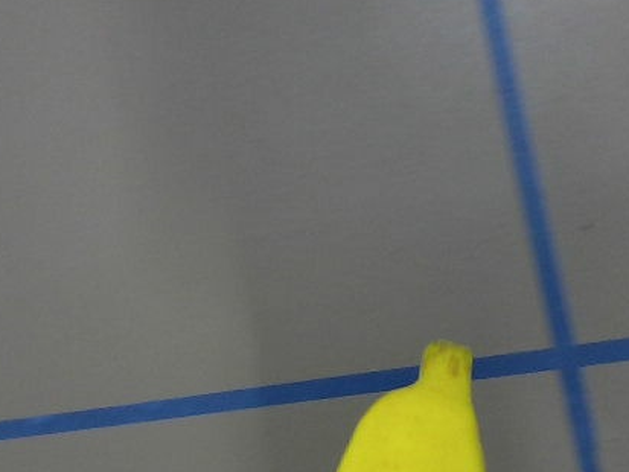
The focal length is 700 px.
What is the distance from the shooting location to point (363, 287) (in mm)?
340

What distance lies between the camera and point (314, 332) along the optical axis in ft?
1.124

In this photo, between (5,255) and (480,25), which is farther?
(5,255)

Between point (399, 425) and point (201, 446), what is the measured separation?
0.216 metres

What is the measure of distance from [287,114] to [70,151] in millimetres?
121

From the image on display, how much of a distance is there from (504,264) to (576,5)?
0.412 ft

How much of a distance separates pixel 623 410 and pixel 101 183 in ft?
0.922

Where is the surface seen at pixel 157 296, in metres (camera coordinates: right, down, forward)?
(-0.081, 0.031, 0.363)

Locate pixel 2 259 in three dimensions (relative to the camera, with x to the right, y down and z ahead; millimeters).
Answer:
(-170, 13, 385)

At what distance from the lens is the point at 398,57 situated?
350mm

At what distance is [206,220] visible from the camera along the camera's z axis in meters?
0.362

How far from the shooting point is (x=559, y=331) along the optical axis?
31.8 centimetres

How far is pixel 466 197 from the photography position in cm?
33.4

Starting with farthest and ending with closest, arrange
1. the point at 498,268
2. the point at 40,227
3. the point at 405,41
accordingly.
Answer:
1. the point at 40,227
2. the point at 405,41
3. the point at 498,268

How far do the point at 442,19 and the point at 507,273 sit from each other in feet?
0.418

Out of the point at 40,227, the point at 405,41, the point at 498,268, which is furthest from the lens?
the point at 40,227

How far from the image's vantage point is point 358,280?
0.341 m

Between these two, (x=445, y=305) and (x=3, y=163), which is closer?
(x=445, y=305)

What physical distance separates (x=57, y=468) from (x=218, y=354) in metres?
0.108

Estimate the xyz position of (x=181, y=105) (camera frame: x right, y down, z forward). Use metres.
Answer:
(-0.069, -0.068, 0.372)

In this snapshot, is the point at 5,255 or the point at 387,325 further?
the point at 5,255

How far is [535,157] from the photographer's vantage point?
33.0 centimetres

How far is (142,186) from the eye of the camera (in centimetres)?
37.2
